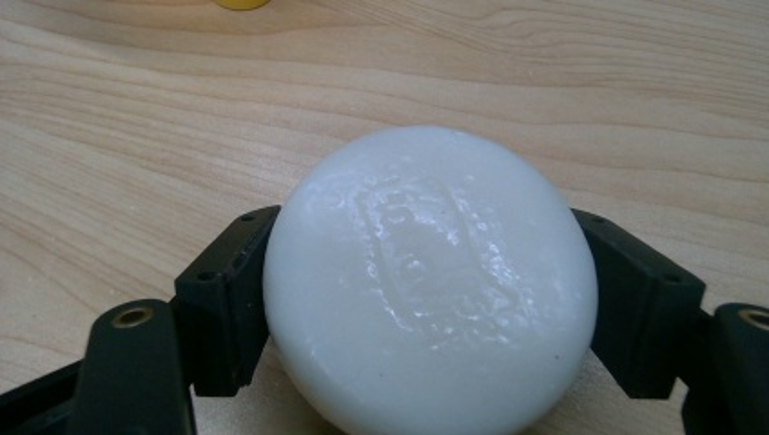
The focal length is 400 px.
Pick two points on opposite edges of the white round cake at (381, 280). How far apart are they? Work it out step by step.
Physical span ≈ 5.5 cm
Edge pixels: (263, 280), (595, 280)
Span in the image = 595 - 263 = 332 px
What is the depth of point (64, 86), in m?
0.136
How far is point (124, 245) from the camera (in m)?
0.112
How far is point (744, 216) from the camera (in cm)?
11.6
